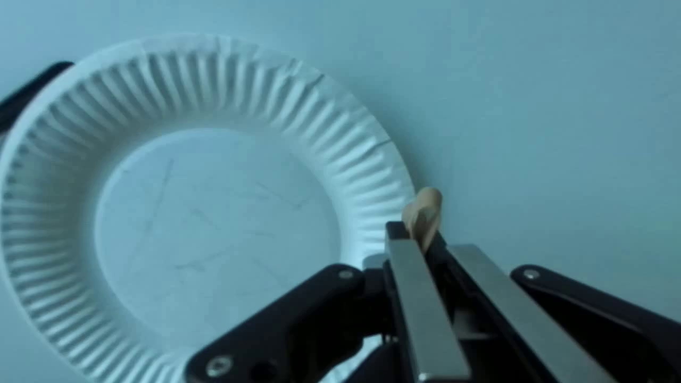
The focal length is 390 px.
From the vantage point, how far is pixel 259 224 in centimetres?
22.4

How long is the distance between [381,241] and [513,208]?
7.8cm

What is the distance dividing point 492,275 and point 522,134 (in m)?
0.121

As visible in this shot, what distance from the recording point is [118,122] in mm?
196

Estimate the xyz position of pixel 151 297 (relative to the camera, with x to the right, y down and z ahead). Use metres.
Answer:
(-0.116, 0.063, 0.236)

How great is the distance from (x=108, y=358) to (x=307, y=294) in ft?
0.636

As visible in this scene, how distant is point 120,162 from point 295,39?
11.4cm

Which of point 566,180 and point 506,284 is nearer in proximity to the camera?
point 506,284

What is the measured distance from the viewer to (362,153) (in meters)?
0.204

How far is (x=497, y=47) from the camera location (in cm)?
19.8

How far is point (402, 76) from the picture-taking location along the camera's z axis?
202mm

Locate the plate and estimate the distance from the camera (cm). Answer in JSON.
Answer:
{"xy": [255, 90], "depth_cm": 20.2}

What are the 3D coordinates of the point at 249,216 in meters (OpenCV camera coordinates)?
(-0.053, 0.013, 0.222)

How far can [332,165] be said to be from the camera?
0.211 meters

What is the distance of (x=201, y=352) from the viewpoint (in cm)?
8.4

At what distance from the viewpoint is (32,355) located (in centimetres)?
24.9

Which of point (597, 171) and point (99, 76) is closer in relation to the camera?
point (99, 76)

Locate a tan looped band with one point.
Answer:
[428, 205]

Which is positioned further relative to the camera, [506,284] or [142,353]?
[142,353]
